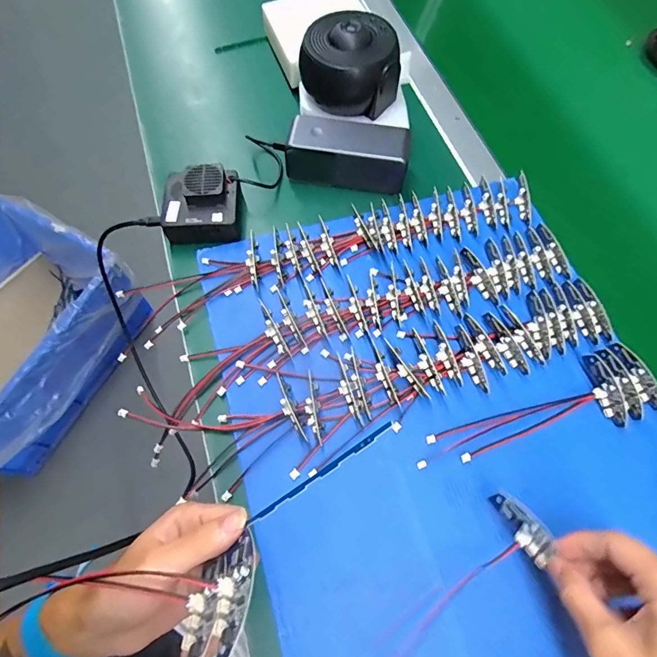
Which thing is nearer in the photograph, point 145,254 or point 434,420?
point 434,420

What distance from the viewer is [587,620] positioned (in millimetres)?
260

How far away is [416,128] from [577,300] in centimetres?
29.2

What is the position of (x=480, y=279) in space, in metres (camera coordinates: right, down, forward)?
(0.148, -0.049, 0.422)

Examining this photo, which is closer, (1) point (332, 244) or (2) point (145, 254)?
(1) point (332, 244)

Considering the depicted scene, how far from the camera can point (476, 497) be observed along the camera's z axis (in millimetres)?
353

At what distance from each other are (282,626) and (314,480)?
0.102m

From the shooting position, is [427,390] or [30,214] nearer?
[427,390]

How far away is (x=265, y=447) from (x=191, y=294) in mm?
170

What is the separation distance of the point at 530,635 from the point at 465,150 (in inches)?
19.73

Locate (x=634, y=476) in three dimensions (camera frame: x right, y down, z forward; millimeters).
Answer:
(251, 122, 367)

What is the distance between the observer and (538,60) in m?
0.939

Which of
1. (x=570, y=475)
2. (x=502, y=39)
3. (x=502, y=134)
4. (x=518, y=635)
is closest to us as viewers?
(x=518, y=635)

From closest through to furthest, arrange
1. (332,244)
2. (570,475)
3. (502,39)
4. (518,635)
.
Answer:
(518,635), (570,475), (332,244), (502,39)

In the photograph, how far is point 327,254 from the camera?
0.437m

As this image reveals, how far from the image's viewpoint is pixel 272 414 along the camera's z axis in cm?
37.1

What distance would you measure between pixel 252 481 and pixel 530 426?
0.241m

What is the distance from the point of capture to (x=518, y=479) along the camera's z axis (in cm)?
36.3

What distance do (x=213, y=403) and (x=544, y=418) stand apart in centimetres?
29.2

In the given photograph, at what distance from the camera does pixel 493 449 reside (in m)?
0.369

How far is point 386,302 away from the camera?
41.2 centimetres

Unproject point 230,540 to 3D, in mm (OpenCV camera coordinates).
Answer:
(-59, 126, 254)

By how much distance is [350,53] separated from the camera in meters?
0.445
